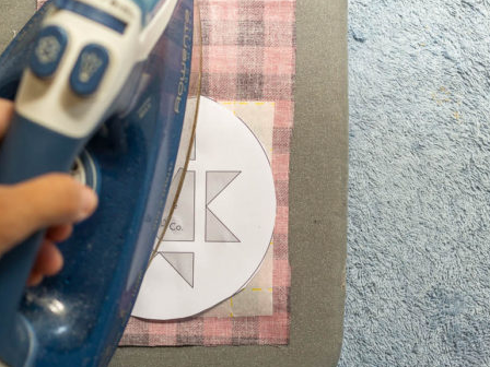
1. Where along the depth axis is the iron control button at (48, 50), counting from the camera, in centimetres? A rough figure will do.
46
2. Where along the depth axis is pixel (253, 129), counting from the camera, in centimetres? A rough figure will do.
67
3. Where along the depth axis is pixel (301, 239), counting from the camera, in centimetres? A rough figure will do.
67
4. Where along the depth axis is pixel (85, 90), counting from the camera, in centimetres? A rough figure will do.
46
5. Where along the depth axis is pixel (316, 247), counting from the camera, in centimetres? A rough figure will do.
67
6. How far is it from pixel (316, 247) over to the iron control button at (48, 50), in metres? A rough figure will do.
0.31
